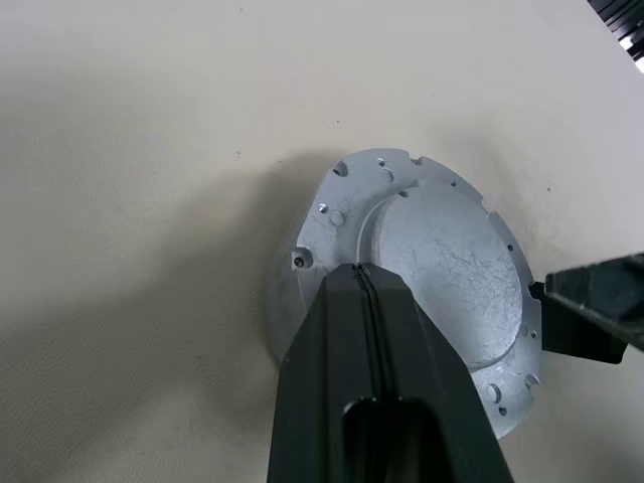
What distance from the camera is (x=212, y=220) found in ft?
0.404

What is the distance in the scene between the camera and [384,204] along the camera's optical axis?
120 mm

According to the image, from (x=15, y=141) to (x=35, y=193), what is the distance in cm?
1.5

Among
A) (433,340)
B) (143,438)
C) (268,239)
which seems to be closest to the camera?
(433,340)

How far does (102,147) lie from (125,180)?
11 mm

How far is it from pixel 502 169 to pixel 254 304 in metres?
0.169

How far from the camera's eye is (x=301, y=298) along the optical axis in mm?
98

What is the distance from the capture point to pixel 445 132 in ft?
0.673

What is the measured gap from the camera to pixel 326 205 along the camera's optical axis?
11.2 centimetres

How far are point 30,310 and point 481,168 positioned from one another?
203 mm

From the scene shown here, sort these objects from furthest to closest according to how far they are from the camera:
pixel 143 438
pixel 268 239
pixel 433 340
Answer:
1. pixel 268 239
2. pixel 143 438
3. pixel 433 340

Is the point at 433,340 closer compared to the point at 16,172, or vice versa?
the point at 433,340

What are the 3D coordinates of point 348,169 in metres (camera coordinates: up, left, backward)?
(0.023, -0.008, -0.123)

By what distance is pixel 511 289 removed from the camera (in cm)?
12.7

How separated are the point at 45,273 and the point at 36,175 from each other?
0.026 m

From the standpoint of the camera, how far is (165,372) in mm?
102

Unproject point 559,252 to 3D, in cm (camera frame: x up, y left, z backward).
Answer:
(-0.5, -13.9, -23.0)

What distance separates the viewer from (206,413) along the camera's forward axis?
104 mm

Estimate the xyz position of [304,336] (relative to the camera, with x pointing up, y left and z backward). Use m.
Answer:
(-0.016, 0.003, -0.069)

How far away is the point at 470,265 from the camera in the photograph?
0.124m

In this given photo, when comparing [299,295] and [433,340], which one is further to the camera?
[299,295]
